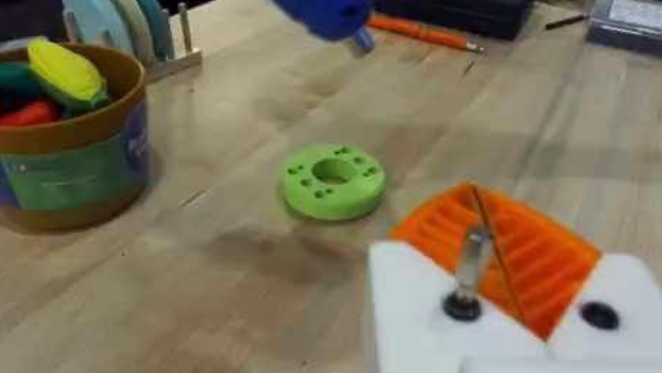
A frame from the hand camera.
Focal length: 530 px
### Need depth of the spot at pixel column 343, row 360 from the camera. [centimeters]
About 32.8 cm.

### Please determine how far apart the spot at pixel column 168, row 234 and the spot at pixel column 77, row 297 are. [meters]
About 0.076 m.

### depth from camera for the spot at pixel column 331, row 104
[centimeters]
About 58.1 cm.

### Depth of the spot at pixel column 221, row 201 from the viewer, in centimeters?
About 44.2 cm.

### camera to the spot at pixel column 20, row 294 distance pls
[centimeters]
About 35.9 cm.

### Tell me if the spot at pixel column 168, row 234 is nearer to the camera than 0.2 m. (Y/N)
N.

